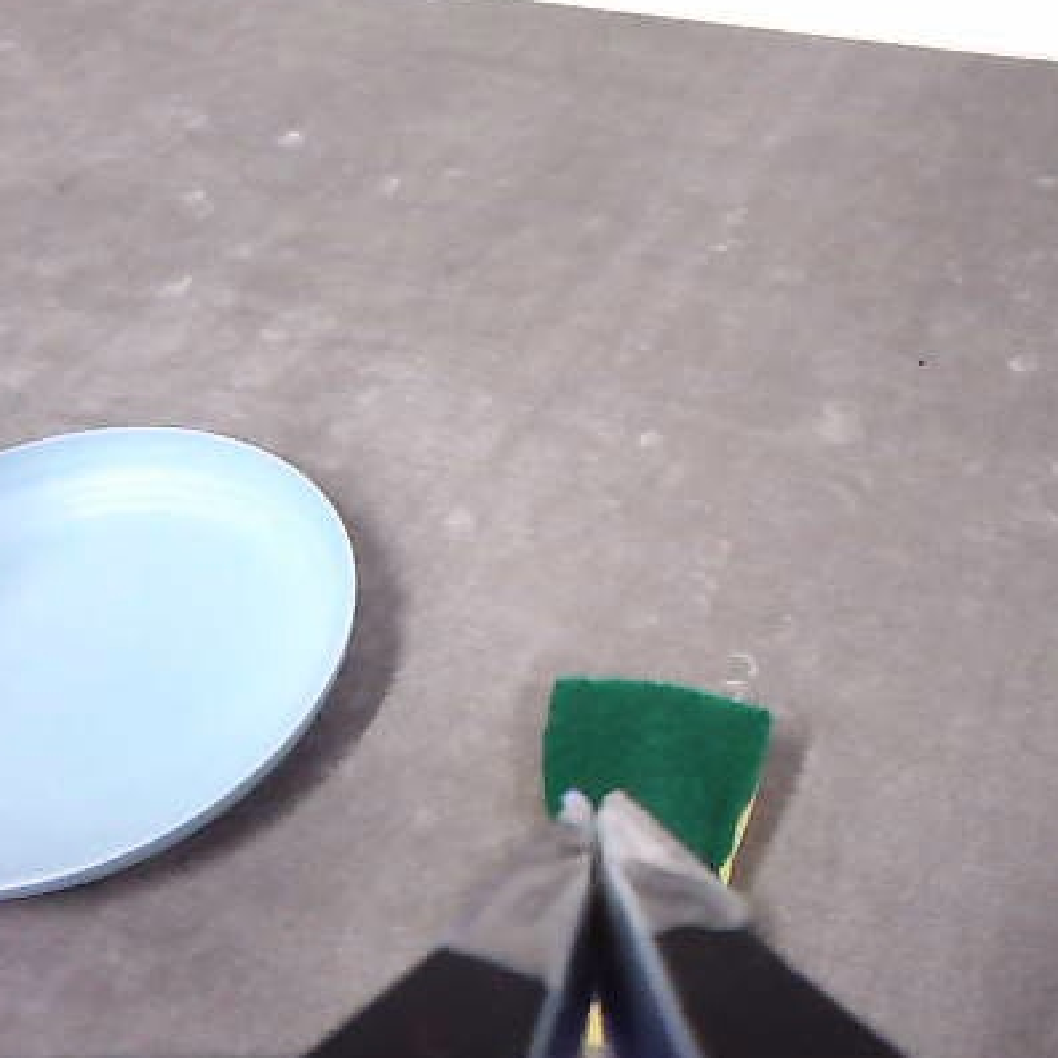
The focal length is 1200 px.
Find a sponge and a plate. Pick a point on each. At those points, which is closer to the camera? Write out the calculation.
Sponge: at (655, 752), depth ≈ 34.3 cm
Plate: at (46, 655), depth ≈ 41.8 cm
Depths: 34.3 < 41.8
Answer: sponge
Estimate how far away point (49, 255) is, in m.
0.593
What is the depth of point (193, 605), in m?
0.430
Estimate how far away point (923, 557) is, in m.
0.433
